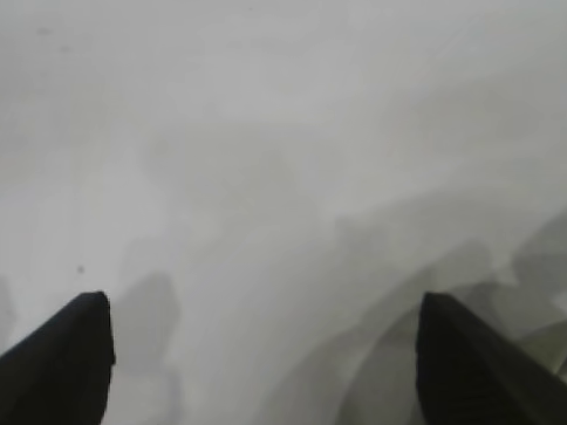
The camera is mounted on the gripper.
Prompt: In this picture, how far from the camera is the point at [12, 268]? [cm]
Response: Close to 23.0 centimetres.

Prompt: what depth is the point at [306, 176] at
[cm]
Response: Somewhere near 30.0 centimetres.

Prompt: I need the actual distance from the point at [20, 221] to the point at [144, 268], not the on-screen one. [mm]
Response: Just about 52 millimetres.

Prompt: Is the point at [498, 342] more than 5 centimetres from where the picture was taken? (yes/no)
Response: yes

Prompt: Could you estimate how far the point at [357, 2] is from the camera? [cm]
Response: Its depth is about 33.7 centimetres.

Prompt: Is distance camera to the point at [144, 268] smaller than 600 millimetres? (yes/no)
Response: yes

